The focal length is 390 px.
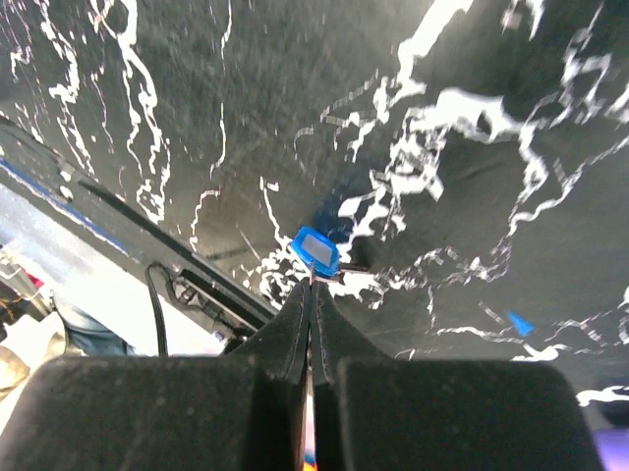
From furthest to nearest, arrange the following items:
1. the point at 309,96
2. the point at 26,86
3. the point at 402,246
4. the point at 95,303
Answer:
the point at 95,303
the point at 26,86
the point at 402,246
the point at 309,96

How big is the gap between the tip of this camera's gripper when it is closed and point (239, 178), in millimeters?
79

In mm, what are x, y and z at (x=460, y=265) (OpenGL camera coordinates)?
(62, -11, -163)

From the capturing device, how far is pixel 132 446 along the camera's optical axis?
0.029 metres

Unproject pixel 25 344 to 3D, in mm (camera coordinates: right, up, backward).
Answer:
(-728, -265, -957)

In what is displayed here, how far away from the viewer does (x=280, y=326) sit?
98 millimetres

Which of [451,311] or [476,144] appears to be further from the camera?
[451,311]

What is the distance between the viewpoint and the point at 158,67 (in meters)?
0.168

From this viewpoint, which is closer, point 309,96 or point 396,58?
point 396,58

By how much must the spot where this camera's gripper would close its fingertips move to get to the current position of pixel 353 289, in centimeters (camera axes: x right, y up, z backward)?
(2.3, -0.9, -7.0)

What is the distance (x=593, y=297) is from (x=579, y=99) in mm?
79

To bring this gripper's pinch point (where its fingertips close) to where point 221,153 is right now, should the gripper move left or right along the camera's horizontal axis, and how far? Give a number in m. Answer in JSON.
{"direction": "left", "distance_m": 0.044}

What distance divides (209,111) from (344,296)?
0.126 meters

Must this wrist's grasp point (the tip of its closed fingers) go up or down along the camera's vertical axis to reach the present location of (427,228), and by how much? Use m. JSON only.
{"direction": "up", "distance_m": 0.024}

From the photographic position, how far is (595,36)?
0.291ft

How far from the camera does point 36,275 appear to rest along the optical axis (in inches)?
30.41

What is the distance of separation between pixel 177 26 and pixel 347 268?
13.1cm

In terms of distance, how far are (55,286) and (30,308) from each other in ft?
1.041

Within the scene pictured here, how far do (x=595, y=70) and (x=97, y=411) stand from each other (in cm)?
12.0

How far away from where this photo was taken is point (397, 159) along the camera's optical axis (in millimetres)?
141

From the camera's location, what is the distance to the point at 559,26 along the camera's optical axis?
3.57 inches

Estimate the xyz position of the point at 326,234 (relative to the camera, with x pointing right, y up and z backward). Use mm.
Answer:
(6, 3, -194)

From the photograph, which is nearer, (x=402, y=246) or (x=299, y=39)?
(x=299, y=39)

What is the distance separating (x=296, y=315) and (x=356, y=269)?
0.322 ft

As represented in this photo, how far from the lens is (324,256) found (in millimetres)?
154

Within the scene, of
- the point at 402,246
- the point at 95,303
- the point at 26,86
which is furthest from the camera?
the point at 95,303

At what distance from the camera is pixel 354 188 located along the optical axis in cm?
16.2
